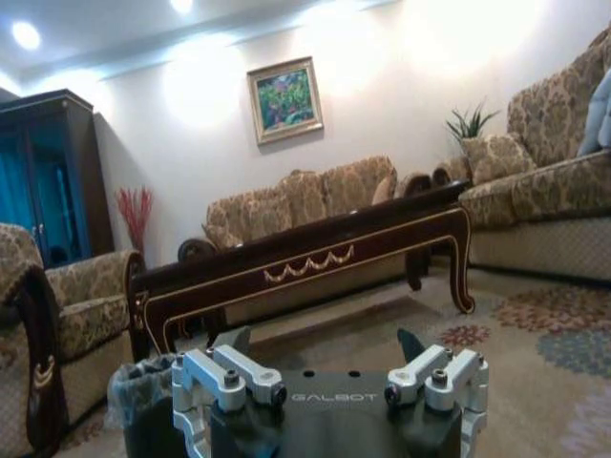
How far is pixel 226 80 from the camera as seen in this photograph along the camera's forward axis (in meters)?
3.559

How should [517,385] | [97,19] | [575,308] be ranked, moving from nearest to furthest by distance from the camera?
[517,385] → [575,308] → [97,19]

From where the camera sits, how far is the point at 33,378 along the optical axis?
51.48 inches

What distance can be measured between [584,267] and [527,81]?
2.437m

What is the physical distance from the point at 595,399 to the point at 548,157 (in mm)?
1753

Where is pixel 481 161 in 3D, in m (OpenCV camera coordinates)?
(1.268, -0.394, 2.251)

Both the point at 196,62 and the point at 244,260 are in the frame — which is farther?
the point at 196,62

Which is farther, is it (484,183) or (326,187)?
(326,187)

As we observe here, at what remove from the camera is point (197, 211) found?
3.514m

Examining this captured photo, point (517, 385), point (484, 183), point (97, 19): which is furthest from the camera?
point (97, 19)

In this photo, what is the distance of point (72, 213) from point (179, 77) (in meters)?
1.561

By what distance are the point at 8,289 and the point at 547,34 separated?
4.180 m

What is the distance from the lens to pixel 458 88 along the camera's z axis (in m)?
3.636

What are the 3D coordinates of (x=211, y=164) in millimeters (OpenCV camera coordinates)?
(-1103, -592, 3533)

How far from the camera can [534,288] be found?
5.264ft

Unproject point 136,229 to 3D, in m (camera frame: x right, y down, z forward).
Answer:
(-1.848, -0.034, 3.332)

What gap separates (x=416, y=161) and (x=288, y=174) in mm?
1494

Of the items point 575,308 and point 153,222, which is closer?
point 575,308

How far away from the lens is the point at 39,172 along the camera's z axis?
313.1 cm

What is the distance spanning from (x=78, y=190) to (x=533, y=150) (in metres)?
4.053

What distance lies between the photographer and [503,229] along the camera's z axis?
1.884 meters

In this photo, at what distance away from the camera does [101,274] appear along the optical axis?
2.059 m

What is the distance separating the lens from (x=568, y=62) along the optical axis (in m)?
2.747
